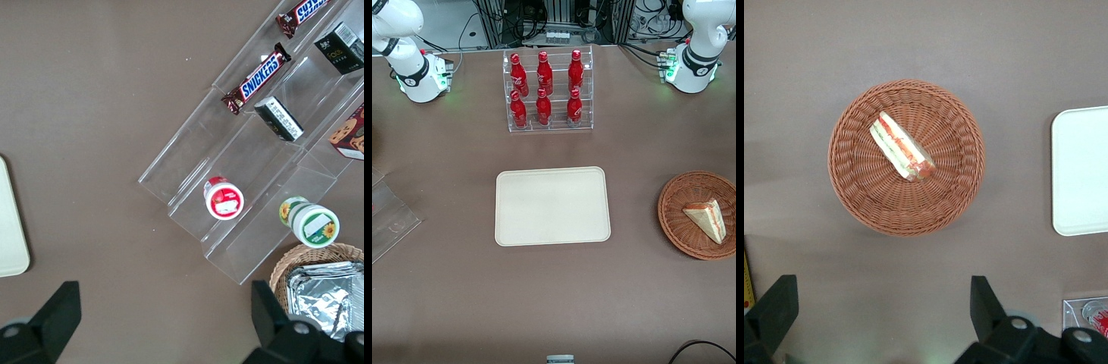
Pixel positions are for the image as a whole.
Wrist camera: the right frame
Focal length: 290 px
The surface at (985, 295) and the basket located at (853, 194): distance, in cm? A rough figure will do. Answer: The distance is about 48 centimetres.
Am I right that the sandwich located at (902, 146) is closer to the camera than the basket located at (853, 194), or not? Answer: yes
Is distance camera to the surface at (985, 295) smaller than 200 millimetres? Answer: yes
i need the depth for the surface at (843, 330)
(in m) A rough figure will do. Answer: It's about 0.66 metres away.
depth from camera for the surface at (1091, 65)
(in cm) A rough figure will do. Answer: I'd estimate 59 centimetres.
